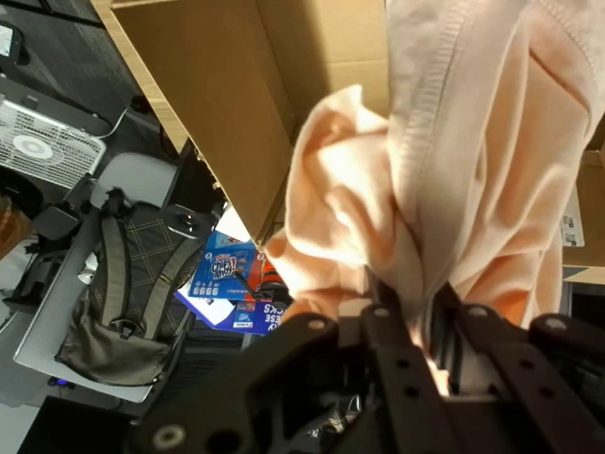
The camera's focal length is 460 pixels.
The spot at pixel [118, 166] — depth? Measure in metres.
1.369 metres from the camera.
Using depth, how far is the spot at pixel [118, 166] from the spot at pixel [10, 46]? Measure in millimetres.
My estimate is 800 millimetres.
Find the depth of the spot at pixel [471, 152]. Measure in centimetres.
Close to 14.3 centimetres.
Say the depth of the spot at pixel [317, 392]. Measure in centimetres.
Estimated at 12.1 centimetres.
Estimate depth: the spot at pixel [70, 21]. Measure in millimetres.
Depth: 1613 millimetres.
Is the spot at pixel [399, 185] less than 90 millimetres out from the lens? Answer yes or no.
No.
